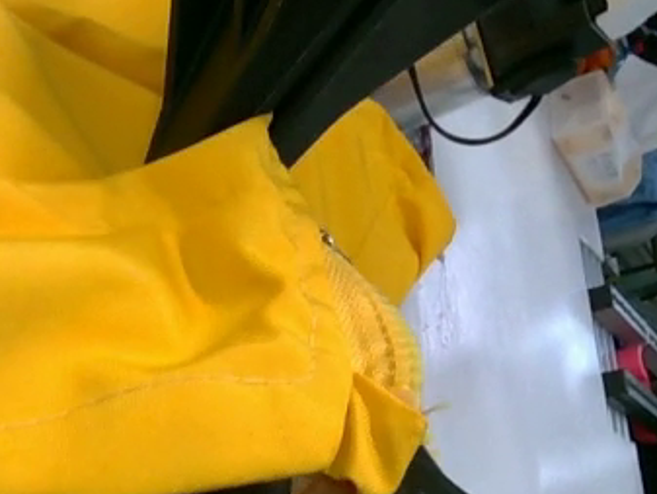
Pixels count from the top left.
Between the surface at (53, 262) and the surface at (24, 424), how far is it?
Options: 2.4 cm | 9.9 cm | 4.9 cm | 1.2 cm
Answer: 2.4 cm
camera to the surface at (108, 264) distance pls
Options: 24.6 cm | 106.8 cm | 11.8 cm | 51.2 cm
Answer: 11.8 cm
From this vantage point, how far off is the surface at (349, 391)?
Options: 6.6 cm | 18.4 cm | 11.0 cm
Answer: 11.0 cm
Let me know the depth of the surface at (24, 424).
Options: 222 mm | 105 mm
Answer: 105 mm
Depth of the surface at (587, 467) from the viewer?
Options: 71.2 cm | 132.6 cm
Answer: 71.2 cm
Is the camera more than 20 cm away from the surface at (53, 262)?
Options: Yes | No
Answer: No
